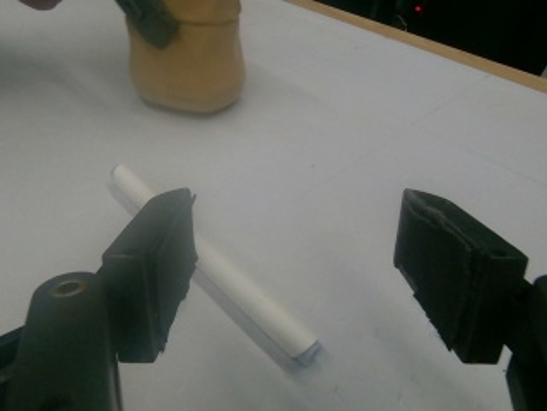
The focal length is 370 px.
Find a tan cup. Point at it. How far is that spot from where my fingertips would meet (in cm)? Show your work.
Where the fingertips would meet: pixel (295, 227), depth ~ 11.2 cm
Tan cup: pixel (187, 76), depth ~ 24.7 cm
Ahead = object depth - fingertip depth = 24.7 - 11.2 = 13.5 cm
Right of the fingertips ~ -6.1 cm
Down from the fingertips ~ -9.2 cm
Straight-line distance = sqrt(ahead**2 + right**2 + down**2) = sqrt(13.5**2 + (-6.1)**2 + (-9.2)**2) = 17.4 cm
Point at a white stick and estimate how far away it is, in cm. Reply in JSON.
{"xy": [277, 322], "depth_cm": 14.2}
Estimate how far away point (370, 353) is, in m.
0.148
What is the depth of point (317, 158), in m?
0.243
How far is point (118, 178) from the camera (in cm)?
20.1
